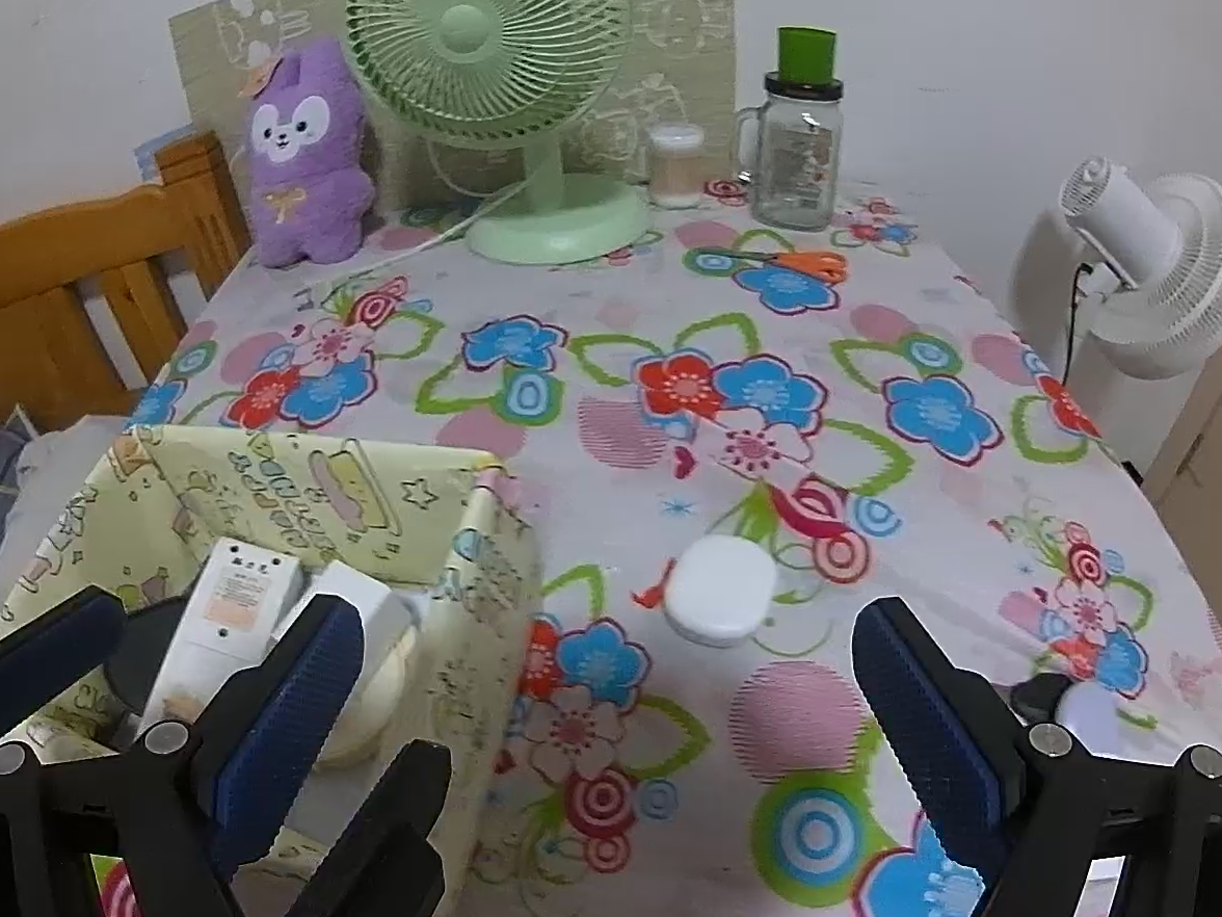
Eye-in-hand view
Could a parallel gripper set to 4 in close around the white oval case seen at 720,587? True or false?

True

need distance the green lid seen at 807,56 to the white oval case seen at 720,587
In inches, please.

I'd say 17.5 in.

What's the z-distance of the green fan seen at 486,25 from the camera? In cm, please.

Its depth is about 35.8 cm.

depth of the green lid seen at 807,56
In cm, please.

Roughly 45.8 cm from the viewpoint.

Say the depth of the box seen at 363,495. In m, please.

The depth is 0.239 m.

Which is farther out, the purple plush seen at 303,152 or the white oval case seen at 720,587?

The purple plush is more distant.

